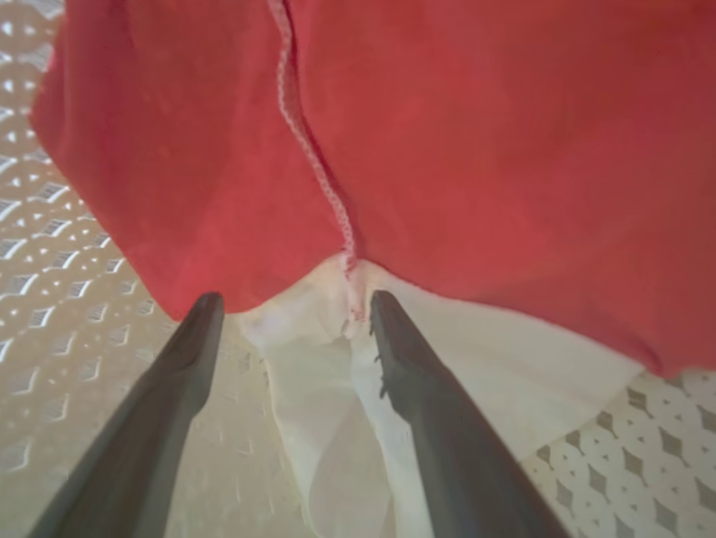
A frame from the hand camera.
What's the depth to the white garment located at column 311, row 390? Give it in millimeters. 163mm.
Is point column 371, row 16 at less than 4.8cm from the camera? No.
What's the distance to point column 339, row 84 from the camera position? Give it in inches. 4.0in.
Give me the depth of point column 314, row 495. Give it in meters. 0.152m.
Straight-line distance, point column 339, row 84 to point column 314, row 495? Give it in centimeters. 15.4cm.
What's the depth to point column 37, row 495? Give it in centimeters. 9.3cm.
